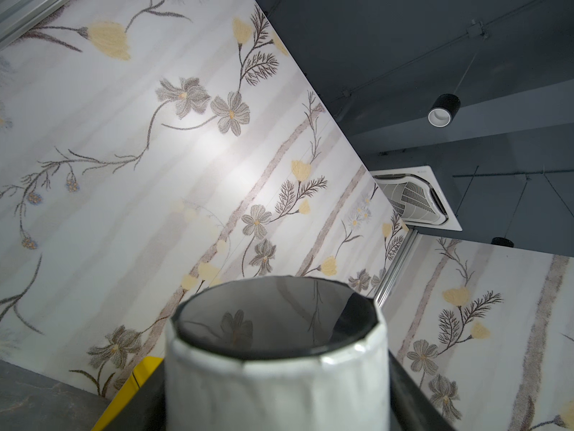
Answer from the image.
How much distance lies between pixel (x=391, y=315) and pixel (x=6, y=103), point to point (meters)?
1.186
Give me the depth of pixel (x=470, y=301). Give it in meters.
0.811
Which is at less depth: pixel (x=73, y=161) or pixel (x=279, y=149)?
pixel (x=73, y=161)
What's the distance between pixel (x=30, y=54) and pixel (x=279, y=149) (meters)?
0.555
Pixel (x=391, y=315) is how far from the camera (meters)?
0.946
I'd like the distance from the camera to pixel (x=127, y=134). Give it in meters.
0.522
